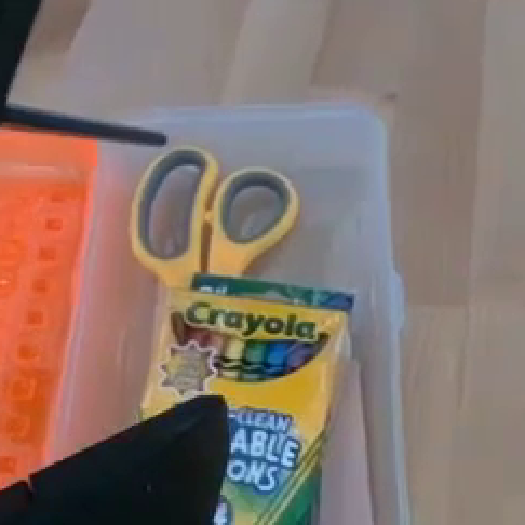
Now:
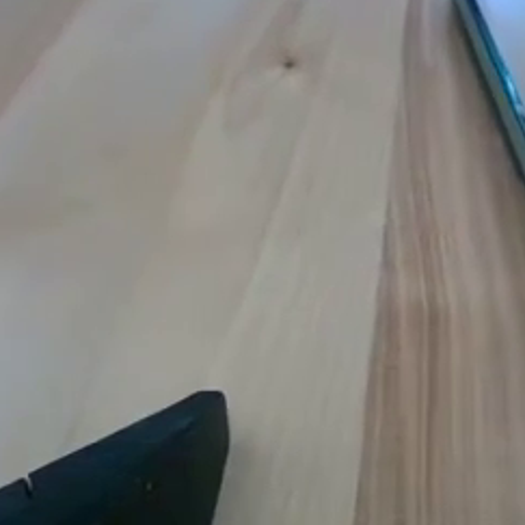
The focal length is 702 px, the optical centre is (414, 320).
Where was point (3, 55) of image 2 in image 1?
[457, 169]
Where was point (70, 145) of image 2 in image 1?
[513, 231]
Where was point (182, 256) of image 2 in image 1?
out of view
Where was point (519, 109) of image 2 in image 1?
out of view
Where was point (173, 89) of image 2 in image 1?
out of view
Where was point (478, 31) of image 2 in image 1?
out of view
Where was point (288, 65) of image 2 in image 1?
out of view
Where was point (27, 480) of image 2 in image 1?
on the gripper
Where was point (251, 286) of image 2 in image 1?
out of view
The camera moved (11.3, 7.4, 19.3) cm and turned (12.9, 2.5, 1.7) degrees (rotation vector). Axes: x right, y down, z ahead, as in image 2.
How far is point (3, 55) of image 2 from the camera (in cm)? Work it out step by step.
Same point in image 1: (457, 169)
Lens distortion: too large to triangulate
Depth ≈ 18.3 cm
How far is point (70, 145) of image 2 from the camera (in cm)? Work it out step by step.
Same point in image 1: (513, 231)
Lens distortion: small
Corrected for the turn = (513, 231) rotated by (-12.9, -2.5, -1.7) degrees = (481, 387)
Disparity in x = 481 − 70 = 411 px
Pixels from centre = 481 − 414 = 67 px
Depth = (focal length × move right − pixels from centre × move ahead) / disparity = (702 × 11.3 − 67 × 19.3) / 411 = (7932.6 − 1293.1) / 411 = 6639.5 / 411 = 16.2 cm
